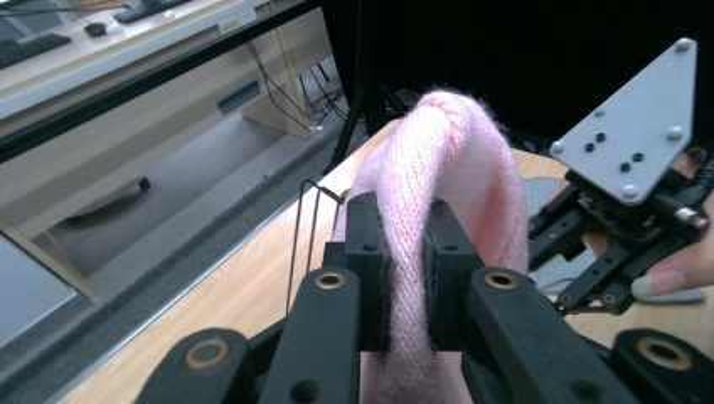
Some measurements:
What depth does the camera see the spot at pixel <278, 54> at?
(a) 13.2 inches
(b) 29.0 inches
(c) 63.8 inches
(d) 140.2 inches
c
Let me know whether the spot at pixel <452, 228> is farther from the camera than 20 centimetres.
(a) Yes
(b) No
b
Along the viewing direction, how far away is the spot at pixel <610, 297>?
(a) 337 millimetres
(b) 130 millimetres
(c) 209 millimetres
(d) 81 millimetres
c
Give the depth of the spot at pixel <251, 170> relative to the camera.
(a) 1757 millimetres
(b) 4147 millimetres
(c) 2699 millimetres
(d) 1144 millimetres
a
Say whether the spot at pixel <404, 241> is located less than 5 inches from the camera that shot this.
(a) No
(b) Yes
b
